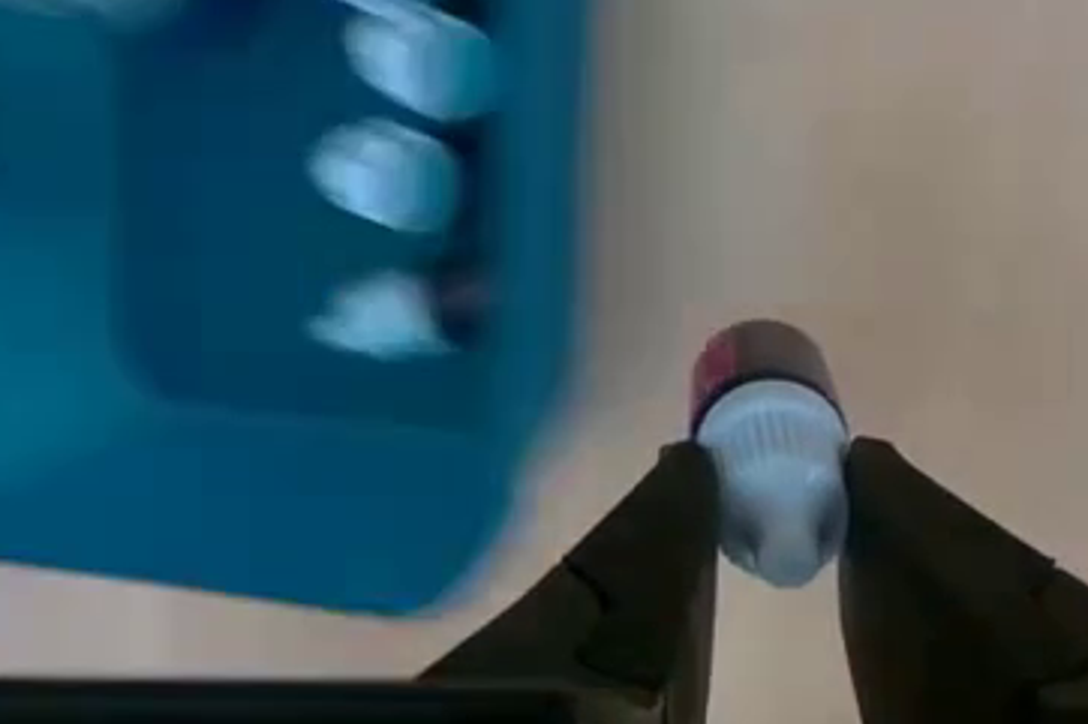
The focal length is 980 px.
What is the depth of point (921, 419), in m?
0.203
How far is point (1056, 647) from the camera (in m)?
0.063
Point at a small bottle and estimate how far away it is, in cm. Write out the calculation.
Location: (386, 169)
Edge pixels: (371, 222), (403, 127)
Apparent size = sqrt((403 - 371)^2 + (222 - 127)^2) = 100 px
True size: about 1.9 cm
Distance from the camera = focal length * true size / apparent size = 980 * 1.9 / 100 = 18.6 cm
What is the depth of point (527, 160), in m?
0.199
